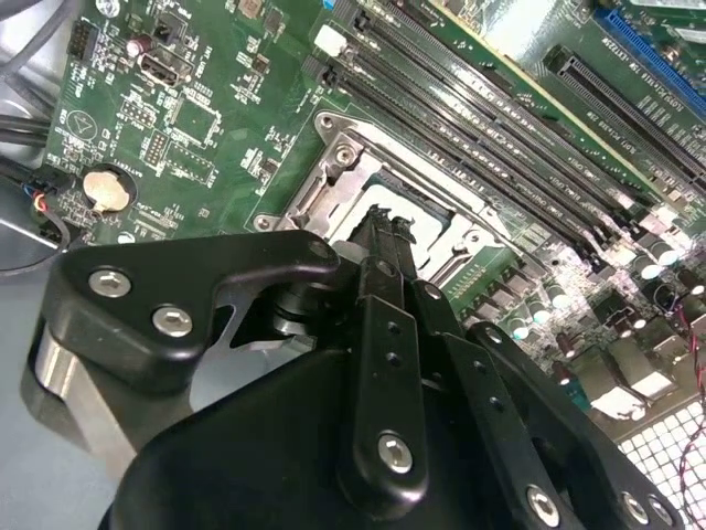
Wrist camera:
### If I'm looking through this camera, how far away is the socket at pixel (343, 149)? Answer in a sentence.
The depth is 175 mm.

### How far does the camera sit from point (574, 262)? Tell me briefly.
Looks like 207 mm.

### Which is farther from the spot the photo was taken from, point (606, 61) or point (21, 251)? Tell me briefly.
Point (21, 251).

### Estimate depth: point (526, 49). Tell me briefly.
157 mm, roughly.

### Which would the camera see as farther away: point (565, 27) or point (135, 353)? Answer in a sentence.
I'd go with point (565, 27).

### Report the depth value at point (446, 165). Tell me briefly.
Roughly 181 mm from the viewpoint.

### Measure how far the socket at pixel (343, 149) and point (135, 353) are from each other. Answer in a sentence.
I'd say 128 mm.

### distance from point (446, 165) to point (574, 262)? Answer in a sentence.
They're about 82 mm apart.

